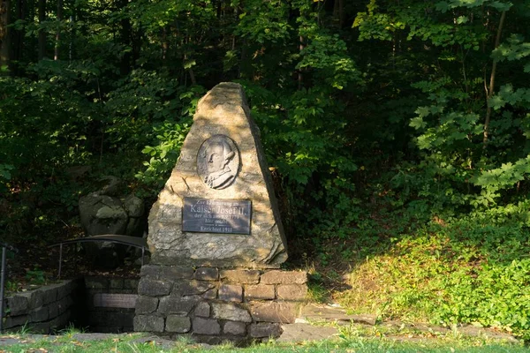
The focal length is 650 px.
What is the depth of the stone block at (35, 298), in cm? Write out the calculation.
Endpoints: (34, 289), (34, 308)
Actual size ≈ 26.1 cm
Apparent size = 308 - 289 = 19 px
Depth = focal length × actual size / apparent size = 650 × 26.1 / 19 = 892.9 cm
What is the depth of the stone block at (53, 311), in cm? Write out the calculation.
Endpoints: (54, 302), (53, 318)
Actual size ≈ 22.9 cm
Apparent size = √((54 - 53)² + (318 - 302)²) = 16 px
Depth = focal length × actual size / apparent size = 650 × 22.9 / 16 = 930.3 cm
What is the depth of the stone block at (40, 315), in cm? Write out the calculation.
Endpoints: (30, 314), (49, 314)
Actual size ≈ 26.0 cm
Apparent size = 49 - 30 = 19 px
Depth = focal length × actual size / apparent size = 650 × 26.0 / 19 = 889.5 cm
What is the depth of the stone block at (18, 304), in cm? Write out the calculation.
Endpoints: (15, 293), (15, 316)
Actual size ≈ 28.7 cm
Apparent size = 316 - 293 = 23 px
Depth = focal length × actual size / apparent size = 650 × 28.7 / 23 = 811.1 cm
